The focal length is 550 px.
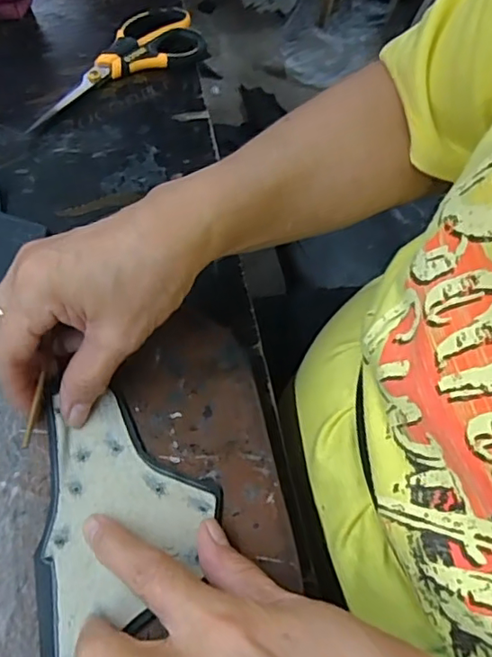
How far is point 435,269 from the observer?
0.254 meters

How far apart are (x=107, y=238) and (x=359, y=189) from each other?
15.7 centimetres

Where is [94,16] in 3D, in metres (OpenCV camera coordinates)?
(-0.151, -0.308, 0.512)

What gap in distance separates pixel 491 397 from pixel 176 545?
146mm

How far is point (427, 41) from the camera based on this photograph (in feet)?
1.003

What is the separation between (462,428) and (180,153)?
28.8 centimetres

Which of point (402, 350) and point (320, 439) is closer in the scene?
point (402, 350)

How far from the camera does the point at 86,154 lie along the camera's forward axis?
1.356 feet

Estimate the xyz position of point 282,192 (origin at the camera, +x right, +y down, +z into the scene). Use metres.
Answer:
(0.016, -0.073, 0.299)

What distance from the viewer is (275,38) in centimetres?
159.2

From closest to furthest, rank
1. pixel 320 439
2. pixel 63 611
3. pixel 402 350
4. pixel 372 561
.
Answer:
pixel 63 611, pixel 402 350, pixel 372 561, pixel 320 439

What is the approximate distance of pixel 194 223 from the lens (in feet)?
0.841

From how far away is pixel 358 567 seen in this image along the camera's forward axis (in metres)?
0.312

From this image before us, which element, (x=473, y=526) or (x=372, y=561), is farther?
(x=372, y=561)

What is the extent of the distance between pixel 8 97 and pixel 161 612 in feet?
1.365

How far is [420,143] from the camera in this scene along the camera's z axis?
336 mm

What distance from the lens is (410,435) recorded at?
280 mm

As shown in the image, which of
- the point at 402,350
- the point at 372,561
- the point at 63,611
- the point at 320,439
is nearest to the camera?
the point at 63,611

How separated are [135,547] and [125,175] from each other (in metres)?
0.277

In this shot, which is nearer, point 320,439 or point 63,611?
point 63,611

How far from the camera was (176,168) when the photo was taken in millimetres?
417

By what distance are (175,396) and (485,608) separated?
0.158m

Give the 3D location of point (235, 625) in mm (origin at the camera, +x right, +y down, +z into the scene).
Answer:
(-6, 102, 198)
